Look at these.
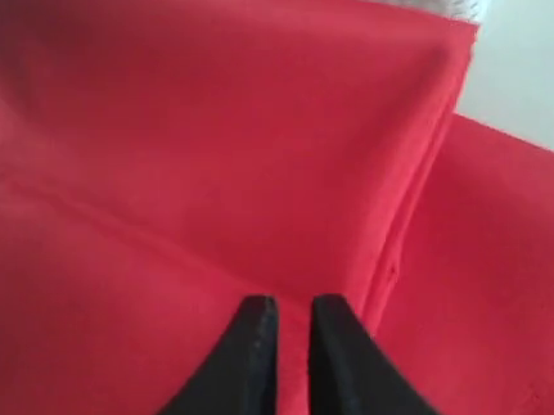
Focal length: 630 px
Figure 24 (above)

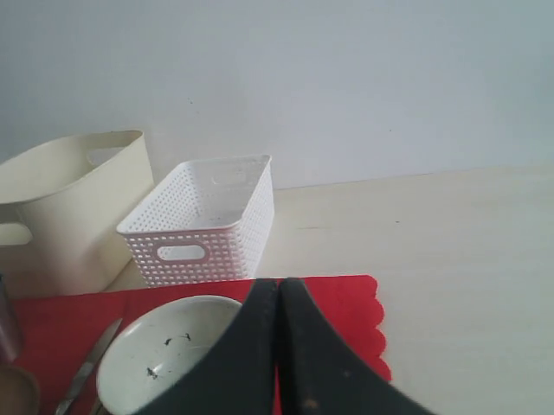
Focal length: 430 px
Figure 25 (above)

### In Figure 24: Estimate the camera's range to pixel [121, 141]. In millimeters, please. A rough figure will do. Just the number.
285

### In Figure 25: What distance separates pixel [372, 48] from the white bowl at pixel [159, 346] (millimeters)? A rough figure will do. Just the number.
476

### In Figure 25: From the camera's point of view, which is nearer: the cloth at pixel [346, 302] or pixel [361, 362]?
pixel [361, 362]

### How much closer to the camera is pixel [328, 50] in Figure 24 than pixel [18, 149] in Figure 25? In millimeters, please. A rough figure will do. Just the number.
524

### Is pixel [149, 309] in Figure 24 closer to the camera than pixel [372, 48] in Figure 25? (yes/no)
yes

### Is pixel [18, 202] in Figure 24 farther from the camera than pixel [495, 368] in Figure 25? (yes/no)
no

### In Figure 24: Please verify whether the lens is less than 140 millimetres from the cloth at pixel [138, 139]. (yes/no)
no

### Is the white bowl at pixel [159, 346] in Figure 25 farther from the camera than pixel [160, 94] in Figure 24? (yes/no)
yes

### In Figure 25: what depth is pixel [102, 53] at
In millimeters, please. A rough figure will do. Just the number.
657

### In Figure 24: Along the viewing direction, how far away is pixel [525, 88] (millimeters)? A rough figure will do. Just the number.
264

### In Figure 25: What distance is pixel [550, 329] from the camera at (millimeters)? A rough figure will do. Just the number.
371

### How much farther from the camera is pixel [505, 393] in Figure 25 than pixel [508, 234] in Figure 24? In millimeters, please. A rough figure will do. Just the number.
85

